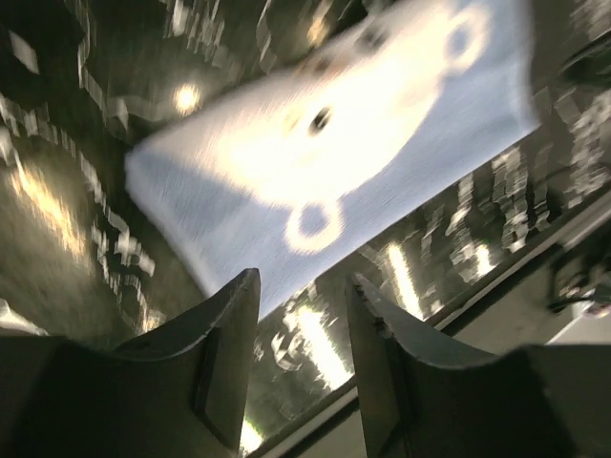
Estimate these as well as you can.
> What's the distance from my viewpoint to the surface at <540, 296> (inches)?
15.9 inches
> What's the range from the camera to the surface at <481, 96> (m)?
0.251 meters
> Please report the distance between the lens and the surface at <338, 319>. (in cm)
28.7 centimeters
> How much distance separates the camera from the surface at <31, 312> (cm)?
19.1 centimeters
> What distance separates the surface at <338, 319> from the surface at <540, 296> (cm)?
26.0 centimeters
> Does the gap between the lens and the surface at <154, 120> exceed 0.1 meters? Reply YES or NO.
YES
